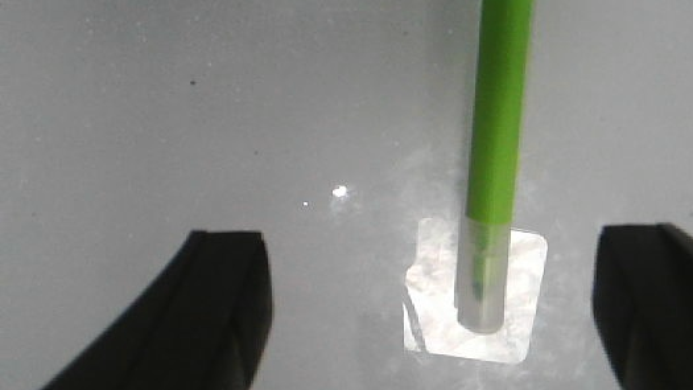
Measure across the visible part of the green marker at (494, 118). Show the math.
Real size ≈ 1.5 cm
Endpoints: (473, 117), (520, 121)
Size in the image = √((520 - 473)² + (121 - 117)²) = 47 px
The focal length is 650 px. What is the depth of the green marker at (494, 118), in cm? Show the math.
Distance from the camera = focal length × real size / size in the image = 650 × 1.5 / 47 = 20.7 cm
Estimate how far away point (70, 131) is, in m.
0.206
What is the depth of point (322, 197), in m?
0.213
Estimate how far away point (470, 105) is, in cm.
21.3
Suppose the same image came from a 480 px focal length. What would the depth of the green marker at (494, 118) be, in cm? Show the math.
Distance from the camera = focal length × real size / size in the image = 480 × 1.5 / 47 = 15.3 cm
